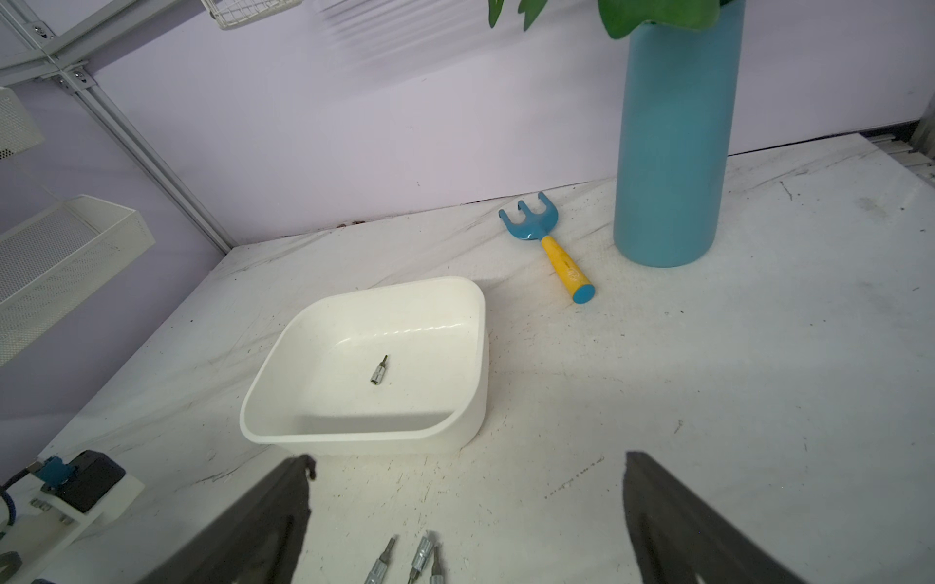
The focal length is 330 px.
Is more or less of the blue vase found on the photo's left half than on its right half? Format: JSON
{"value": "less"}
Suppose someone nudged the yellow handle farther from the gripper. In the camera's view, would it shift left or right? Format: JSON
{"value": "right"}
If something struck the white storage box seen at (316, 408) on its right as seen in the photo, would the white storage box seen at (316, 408) move toward the middle or the edge of the frame? Format: JSON
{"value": "the edge"}
Cutting the print down the middle and keeping only the right piece, would you still have most of the blue vase? Format: JSON
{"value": "yes"}
